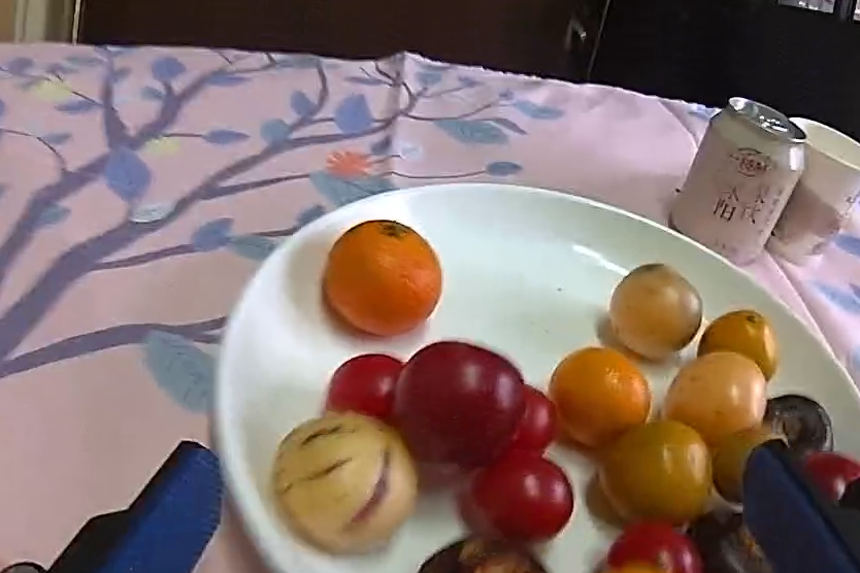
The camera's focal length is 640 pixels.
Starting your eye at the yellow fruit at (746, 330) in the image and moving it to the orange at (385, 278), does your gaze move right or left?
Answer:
Left
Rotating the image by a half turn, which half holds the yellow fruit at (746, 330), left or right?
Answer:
Left
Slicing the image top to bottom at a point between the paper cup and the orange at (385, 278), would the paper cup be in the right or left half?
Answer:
Right
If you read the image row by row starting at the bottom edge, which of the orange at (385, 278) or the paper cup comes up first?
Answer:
The orange
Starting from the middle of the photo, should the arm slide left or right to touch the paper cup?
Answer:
Right
